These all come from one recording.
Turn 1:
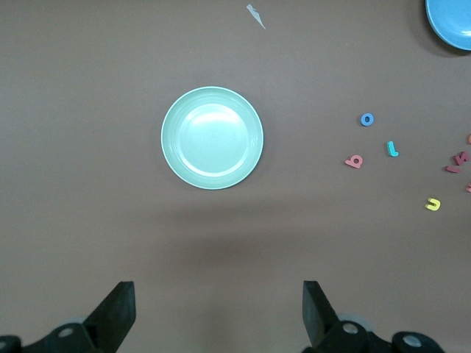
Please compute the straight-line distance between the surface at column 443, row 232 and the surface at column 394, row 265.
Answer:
Roughly 12.5 centimetres.
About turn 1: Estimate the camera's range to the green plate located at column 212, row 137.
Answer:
Roughly 57.1 centimetres.
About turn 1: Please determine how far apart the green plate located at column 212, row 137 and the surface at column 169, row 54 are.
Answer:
Roughly 18.3 centimetres.
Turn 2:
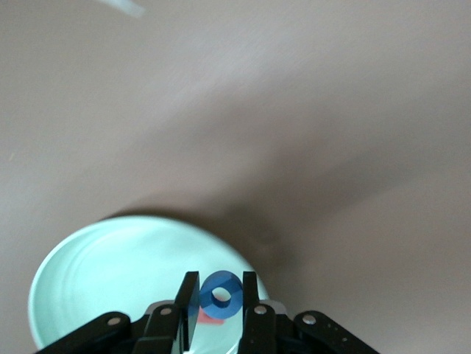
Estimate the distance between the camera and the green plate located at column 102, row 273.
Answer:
Roughly 24.5 centimetres.
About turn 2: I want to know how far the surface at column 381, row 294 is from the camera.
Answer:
Roughly 24.9 centimetres.
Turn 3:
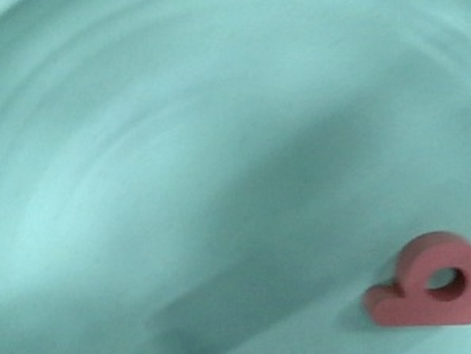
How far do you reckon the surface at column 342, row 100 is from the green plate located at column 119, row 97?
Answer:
Roughly 5.5 centimetres.
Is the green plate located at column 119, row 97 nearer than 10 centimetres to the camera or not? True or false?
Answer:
False.
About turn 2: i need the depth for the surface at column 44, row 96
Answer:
Roughly 21.2 centimetres.
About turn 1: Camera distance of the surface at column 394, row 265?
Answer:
Roughly 61.3 centimetres.
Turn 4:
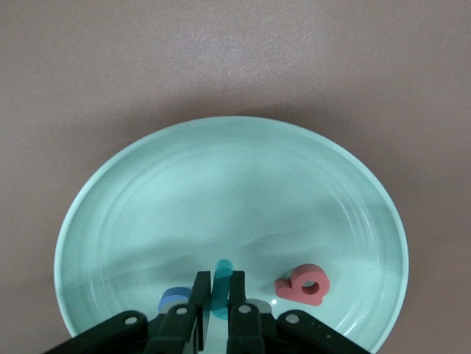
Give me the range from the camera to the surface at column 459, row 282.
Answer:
Roughly 19.6 centimetres.
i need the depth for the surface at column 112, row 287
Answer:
Roughly 17.4 centimetres.
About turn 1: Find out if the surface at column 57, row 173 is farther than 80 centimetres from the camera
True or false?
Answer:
False.
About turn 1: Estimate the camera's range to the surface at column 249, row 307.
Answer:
Roughly 62.5 centimetres.
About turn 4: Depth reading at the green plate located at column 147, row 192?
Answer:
Roughly 16.2 centimetres.
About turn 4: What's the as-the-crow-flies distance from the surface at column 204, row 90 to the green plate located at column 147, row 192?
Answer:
Roughly 6.5 centimetres.
